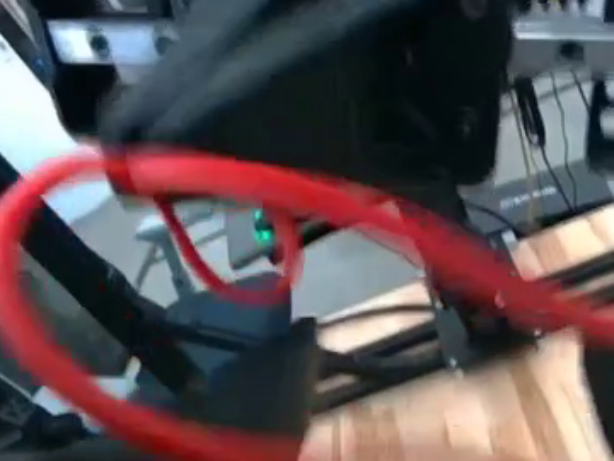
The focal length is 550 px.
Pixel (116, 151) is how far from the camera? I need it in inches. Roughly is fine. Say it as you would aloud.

Three inches.

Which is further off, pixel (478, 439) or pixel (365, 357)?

Pixel (365, 357).

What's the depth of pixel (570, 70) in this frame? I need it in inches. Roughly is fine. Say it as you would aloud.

Five inches.

